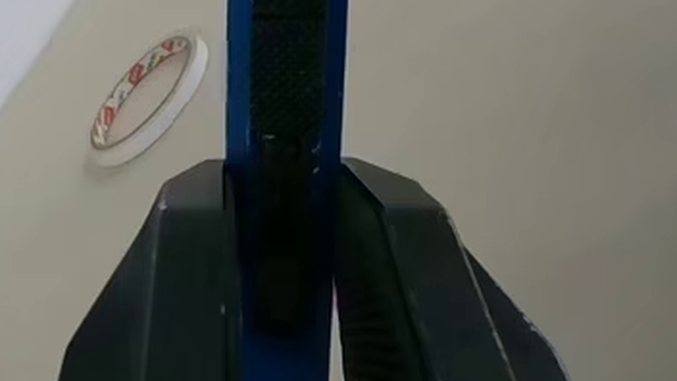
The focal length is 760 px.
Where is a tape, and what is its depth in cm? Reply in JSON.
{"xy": [185, 45], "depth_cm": 44.4}
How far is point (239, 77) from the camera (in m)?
0.091
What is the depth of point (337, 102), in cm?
8.8
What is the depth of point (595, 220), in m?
0.197
